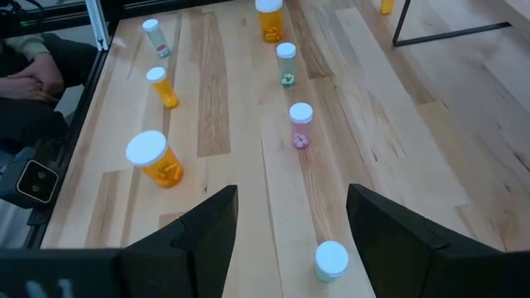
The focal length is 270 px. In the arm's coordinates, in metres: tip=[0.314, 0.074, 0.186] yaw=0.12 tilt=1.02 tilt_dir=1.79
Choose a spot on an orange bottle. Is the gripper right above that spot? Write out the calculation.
Orange bottle: at (273, 24)
Going straight down, the gripper lands at: (308, 289)
Gap right in the picture ~ -0.025 m
Gap up in the picture ~ 0.399 m
Picture right, in the arm's axes = (cos(yaw), sin(yaw)) = (cos(0.12), sin(0.12)) = (0.993, 0.120)
Picture up, in the arm's axes = (-sin(yaw), cos(yaw)) = (-0.120, 0.993)
Move = gap right * picture right + gap up * picture up = -0.025 * (0.993, 0.120) + 0.399 * (-0.120, 0.993) = (-0.073, 0.393) m
Goal = tip + move = (0.314, 0.074) + (-0.073, 0.393) = (0.241, 0.467) m
Distance to move = sqrt((-0.073)**2 + 0.393**2) = 0.400 m
Lined up (within 0.02 m)? 0.400 >= 0.02, so no
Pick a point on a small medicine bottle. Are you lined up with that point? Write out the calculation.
Small medicine bottle: at (150, 154)
Going straight down, the gripper lands at: (308, 289)
Gap right in the picture ~ -0.159 m
Gap up in the picture ~ 0.121 m
Picture right, in the arm's axes = (cos(yaw), sin(yaw)) = (cos(0.12), sin(0.12)) = (0.993, 0.120)
Picture up, in the arm's axes = (-sin(yaw), cos(yaw)) = (-0.120, 0.993)
Move = gap right * picture right + gap up * picture up = -0.159 * (0.993, 0.120) + 0.121 * (-0.120, 0.993) = (-0.172, 0.101) m
Goal = tip + move = (0.314, 0.074) + (-0.172, 0.101) = (0.142, 0.175) m
Distance to move = sqrt((-0.172)**2 + 0.101**2) = 0.199 m
Lined up (within 0.02 m)? 0.199 >= 0.02, so no
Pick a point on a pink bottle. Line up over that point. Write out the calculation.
Pink bottle: at (301, 111)
Going straight down, the gripper lands at: (308, 289)
Gap right in the picture ~ 0.007 m (as if seen from straight overhead; perspective puts the point's pixel left of the landing spot)
Gap up in the picture ~ 0.172 m
Picture right, in the arm's axes = (cos(yaw), sin(yaw)) = (cos(0.12), sin(0.12)) = (0.993, 0.120)
Picture up, in the arm's axes = (-sin(yaw), cos(yaw)) = (-0.120, 0.993)
Move = gap right * picture right + gap up * picture up = 0.007 * (0.993, 0.120) + 0.172 * (-0.120, 0.993) = (-0.014, 0.172) m
Goal = tip + move = (0.314, 0.074) + (-0.014, 0.172) = (0.300, 0.246) m
Distance to move = sqrt((-0.014)**2 + 0.172**2) = 0.173 m
Lined up before moving (within 0.02 m)? 0.173 >= 0.02, so no
